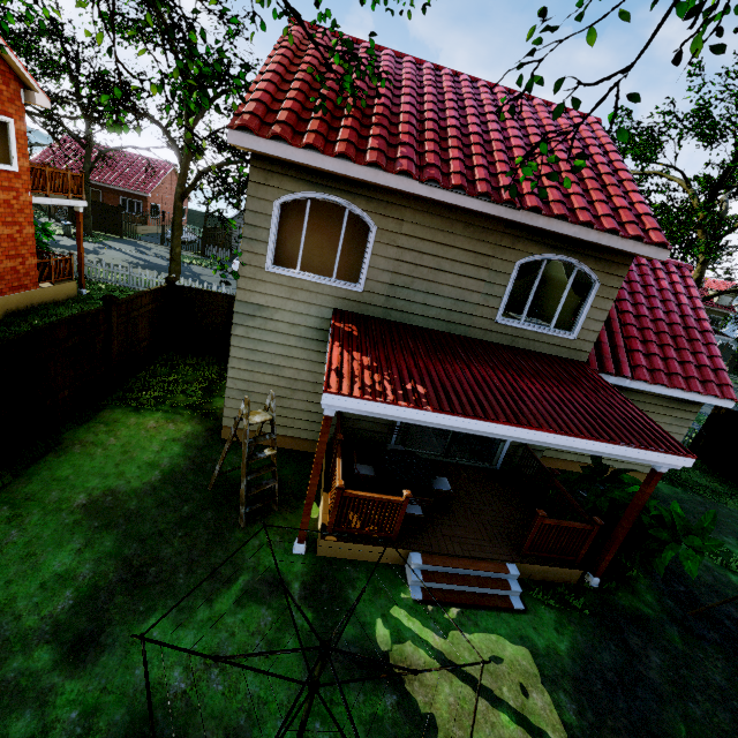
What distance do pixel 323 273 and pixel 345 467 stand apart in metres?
5.44

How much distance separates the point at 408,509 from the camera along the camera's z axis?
6.62 meters

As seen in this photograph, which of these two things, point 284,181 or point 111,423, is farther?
point 111,423

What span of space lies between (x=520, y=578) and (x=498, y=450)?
3.17 metres

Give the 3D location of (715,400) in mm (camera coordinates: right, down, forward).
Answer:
(9493, 869, 10109)

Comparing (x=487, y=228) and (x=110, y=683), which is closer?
(x=110, y=683)

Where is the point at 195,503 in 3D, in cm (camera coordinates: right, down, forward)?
(-318, 246, 676)

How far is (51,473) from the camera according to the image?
6.63m

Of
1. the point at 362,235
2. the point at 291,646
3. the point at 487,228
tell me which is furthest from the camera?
the point at 362,235

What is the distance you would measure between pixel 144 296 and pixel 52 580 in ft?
23.9

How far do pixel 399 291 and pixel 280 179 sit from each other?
10.1ft

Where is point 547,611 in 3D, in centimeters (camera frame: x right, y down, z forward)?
(306, 418, 635)

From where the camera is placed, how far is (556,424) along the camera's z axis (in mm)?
5730

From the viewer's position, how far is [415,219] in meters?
7.26

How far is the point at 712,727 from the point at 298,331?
9.05 metres

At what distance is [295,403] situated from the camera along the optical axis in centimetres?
852

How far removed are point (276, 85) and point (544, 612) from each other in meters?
10.7

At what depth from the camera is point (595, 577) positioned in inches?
279

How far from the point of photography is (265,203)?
6969mm

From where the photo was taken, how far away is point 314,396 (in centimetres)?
849

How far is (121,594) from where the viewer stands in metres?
5.02

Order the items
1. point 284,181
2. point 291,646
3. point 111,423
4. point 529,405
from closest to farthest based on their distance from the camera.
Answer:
point 291,646
point 529,405
point 284,181
point 111,423
